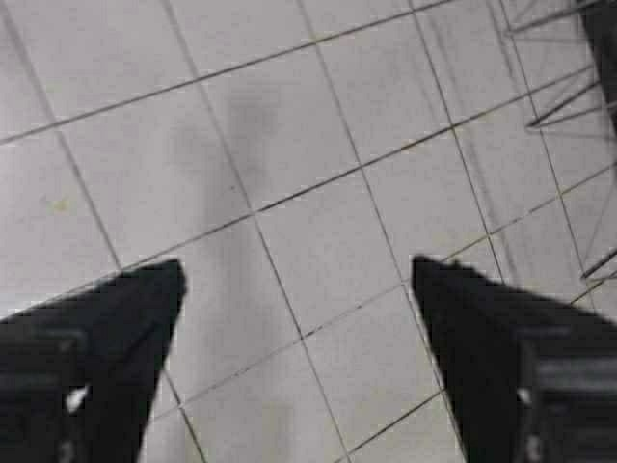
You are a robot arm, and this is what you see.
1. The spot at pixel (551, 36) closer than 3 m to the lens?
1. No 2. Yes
2
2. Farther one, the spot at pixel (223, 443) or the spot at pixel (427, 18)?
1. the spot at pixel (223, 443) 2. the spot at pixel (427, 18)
2
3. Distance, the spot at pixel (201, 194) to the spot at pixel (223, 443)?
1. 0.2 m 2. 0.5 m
2
